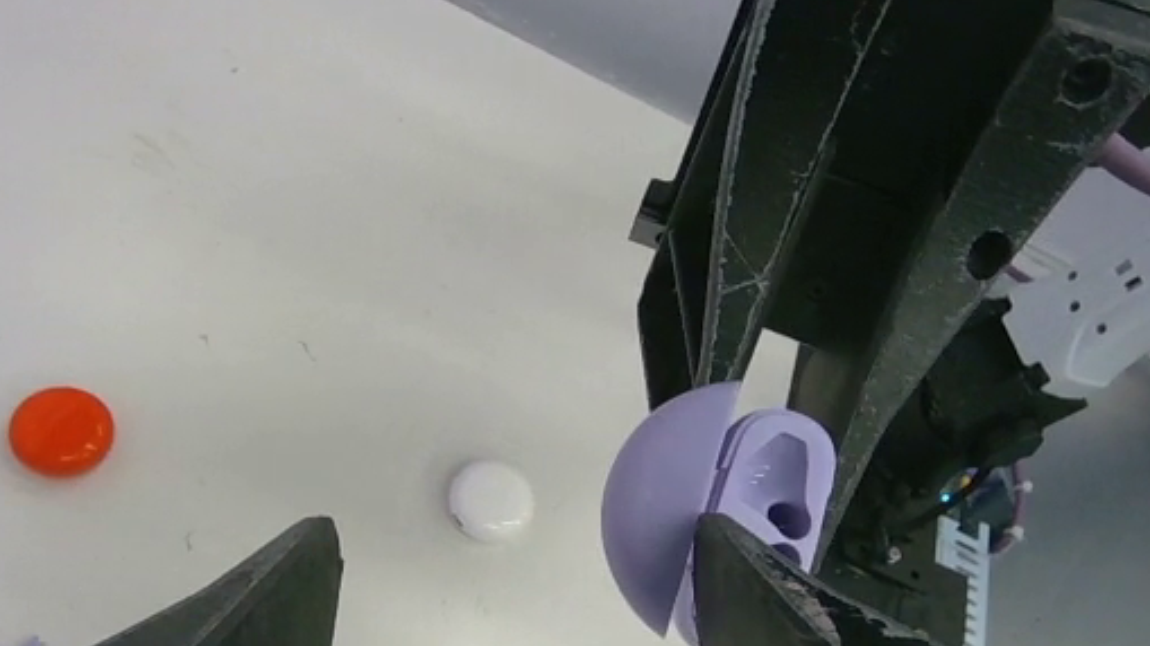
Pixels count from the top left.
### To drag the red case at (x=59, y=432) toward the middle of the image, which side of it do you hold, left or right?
right

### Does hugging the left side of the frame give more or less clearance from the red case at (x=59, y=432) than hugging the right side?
less

